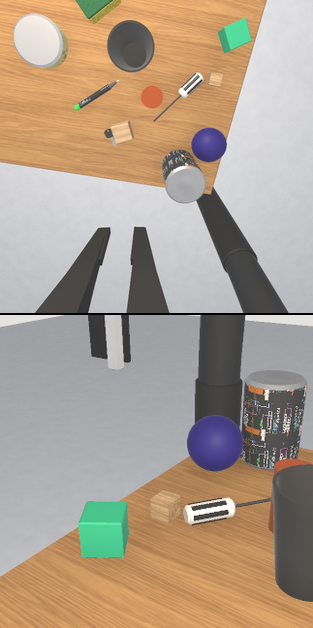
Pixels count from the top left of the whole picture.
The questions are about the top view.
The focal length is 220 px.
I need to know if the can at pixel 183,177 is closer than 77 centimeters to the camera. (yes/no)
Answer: Yes
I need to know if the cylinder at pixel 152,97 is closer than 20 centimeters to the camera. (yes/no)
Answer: No
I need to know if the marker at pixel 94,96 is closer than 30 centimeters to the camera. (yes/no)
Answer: No
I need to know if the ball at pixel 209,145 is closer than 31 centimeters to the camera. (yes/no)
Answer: No
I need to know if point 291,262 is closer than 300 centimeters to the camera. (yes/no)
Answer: Yes
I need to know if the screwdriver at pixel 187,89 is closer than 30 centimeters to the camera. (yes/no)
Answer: No
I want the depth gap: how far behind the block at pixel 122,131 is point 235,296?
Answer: 100.9 centimeters
